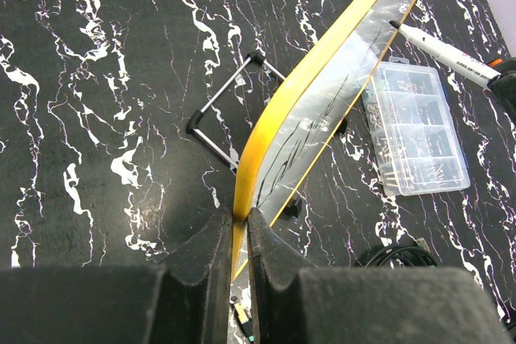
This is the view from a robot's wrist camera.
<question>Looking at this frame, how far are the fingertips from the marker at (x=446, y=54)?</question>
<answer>roughly 15.6 centimeters</answer>
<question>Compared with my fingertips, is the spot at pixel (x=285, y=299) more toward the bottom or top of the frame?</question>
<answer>bottom</answer>
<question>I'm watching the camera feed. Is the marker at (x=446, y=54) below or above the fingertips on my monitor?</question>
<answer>above</answer>
